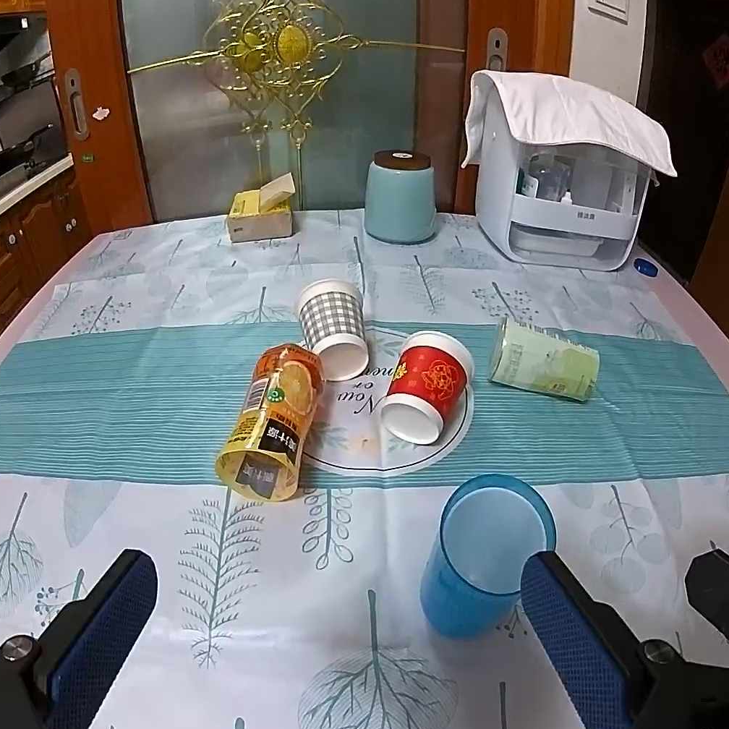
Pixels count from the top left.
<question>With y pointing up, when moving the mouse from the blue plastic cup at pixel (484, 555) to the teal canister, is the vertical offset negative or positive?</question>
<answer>positive</answer>
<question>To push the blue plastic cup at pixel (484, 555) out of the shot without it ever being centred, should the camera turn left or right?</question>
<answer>left</answer>
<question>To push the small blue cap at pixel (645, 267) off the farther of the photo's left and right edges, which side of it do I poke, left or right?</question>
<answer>right</answer>
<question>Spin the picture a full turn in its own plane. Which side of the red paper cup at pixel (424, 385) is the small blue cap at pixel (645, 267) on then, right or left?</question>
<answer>right</answer>
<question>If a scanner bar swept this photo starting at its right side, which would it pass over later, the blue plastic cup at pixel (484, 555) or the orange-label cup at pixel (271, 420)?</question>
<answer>the orange-label cup</answer>
